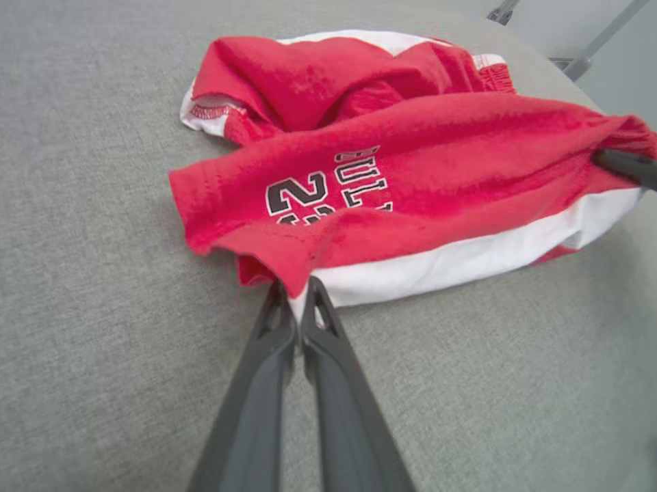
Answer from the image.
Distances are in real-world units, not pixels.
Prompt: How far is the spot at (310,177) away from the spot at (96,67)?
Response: ~5.5 inches

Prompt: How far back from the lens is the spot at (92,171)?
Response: ~5.7 inches

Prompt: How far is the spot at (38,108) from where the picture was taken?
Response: ~5.9 inches

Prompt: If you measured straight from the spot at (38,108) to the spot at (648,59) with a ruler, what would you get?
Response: ~49.4 inches

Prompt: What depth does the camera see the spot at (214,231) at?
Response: ~5.7 inches

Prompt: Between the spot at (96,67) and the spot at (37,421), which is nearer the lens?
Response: The spot at (37,421)

